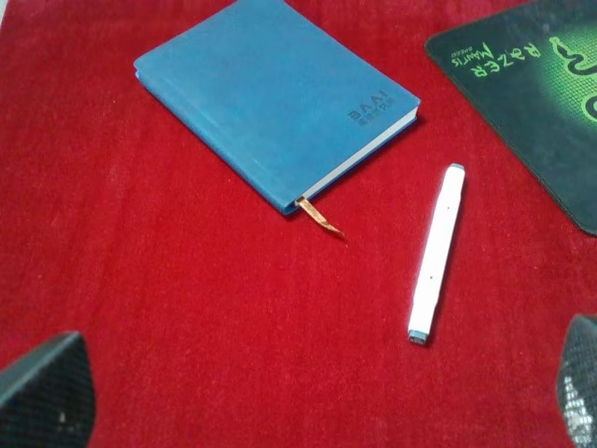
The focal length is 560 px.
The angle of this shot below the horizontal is 57 deg.
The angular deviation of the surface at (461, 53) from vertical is 89 deg.
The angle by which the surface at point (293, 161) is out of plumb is 90 deg.
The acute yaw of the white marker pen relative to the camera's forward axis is 19 deg.
